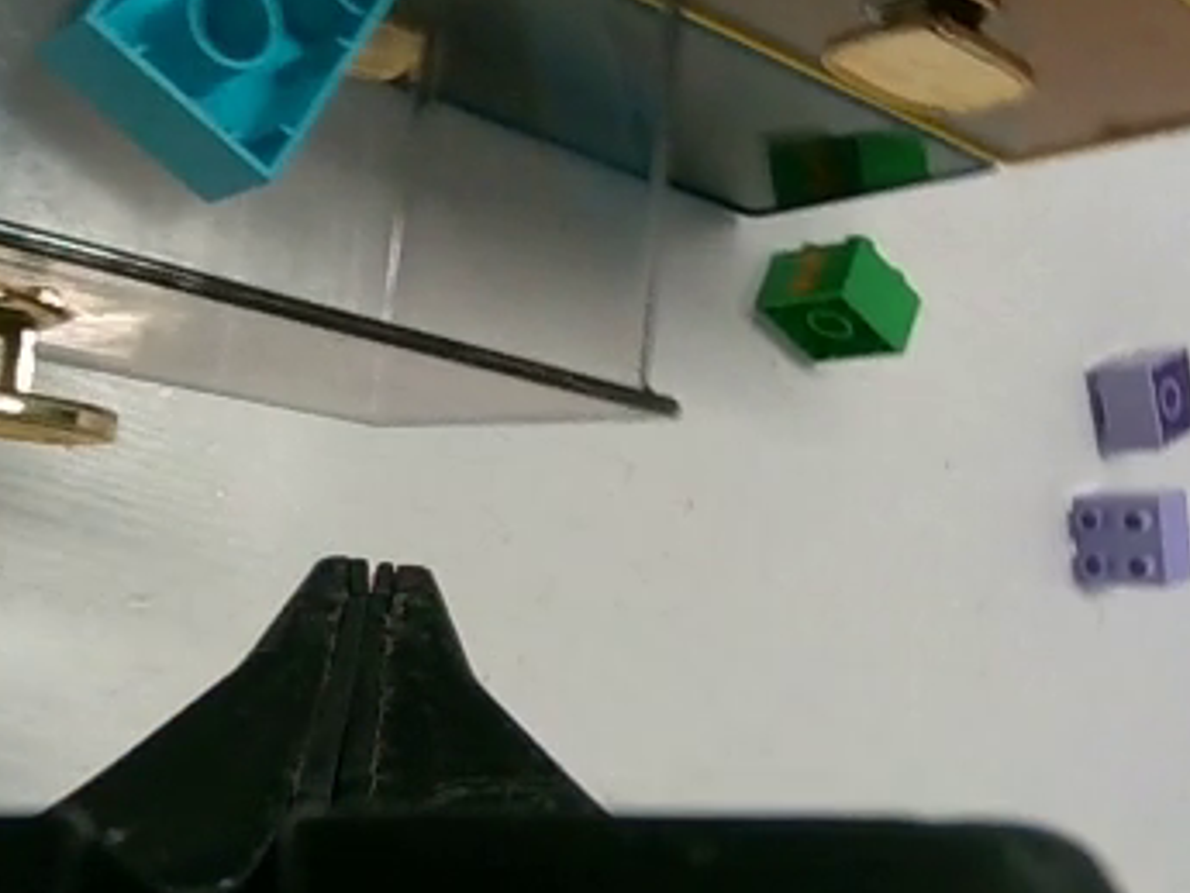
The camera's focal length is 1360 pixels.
- the green lego at pixel (x=836, y=298) - width: 0.04 meters
- the green lego at pixel (x=836, y=298) distance from lens: 0.38 meters
- true distance the lavender brick at pixel (x=1133, y=532) to the green lego at pixel (x=836, y=298): 0.18 meters
- depth to the lavender brick at pixel (x=1133, y=532): 0.47 meters
